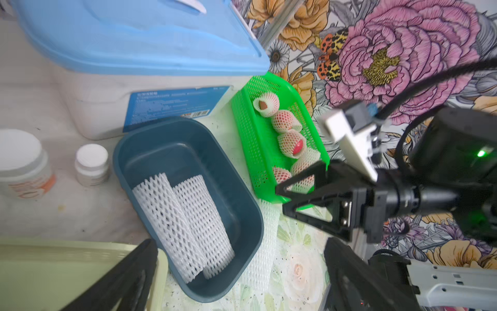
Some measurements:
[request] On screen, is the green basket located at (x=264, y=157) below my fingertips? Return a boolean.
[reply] false
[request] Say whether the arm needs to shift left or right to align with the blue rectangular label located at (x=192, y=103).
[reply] left
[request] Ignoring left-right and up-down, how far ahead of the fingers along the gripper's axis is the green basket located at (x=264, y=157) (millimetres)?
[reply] 254 millimetres
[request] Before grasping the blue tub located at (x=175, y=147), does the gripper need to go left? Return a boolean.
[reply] true
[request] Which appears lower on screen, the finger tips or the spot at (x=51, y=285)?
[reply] the spot at (x=51, y=285)
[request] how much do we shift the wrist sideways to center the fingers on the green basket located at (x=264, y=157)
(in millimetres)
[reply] 45 millimetres right
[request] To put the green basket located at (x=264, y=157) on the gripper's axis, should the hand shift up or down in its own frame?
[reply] down
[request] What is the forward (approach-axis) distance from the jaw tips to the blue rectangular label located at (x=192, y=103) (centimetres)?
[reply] 26.3 centimetres
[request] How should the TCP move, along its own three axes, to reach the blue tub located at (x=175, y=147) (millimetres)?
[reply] 134 millimetres left, 62 millimetres down and 247 millimetres forward
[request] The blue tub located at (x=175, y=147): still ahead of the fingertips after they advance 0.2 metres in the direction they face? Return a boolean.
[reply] true
